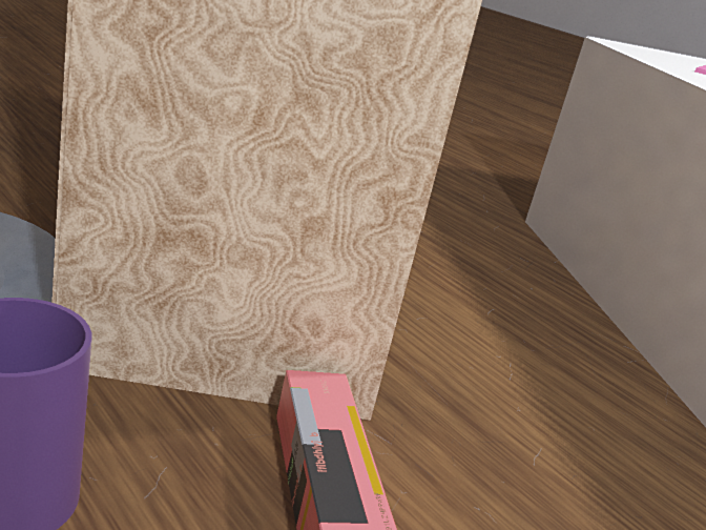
[request] Which is nearest the camera out of the mug at (x=8, y=419) and the spot at (x=246, y=125)?
[reply] The mug at (x=8, y=419).
[request] Which is the more distant of the spot at (x=125, y=476) and the spot at (x=557, y=263)?
[reply] The spot at (x=557, y=263).
[request] Calculate the distance from the spot at (x=306, y=520) to the mug at (x=8, y=419).
[reply] 16.0 centimetres.
[request] i need the depth for the spot at (x=306, y=520)
[reply] 41.4 centimetres.
[request] Where along the depth axis is the spot at (x=103, y=327), counting from the camera?
[reply] 50.4 centimetres.
[request] How far is the spot at (x=403, y=382) from where the picture was taken?
[reply] 59.4 centimetres.
[request] Where along the depth axis is the spot at (x=120, y=222), counting from the camera?
[reply] 47.4 centimetres.
[request] From the spot at (x=103, y=327), how far is the spot at (x=246, y=125)?
[reply] 16.6 centimetres.
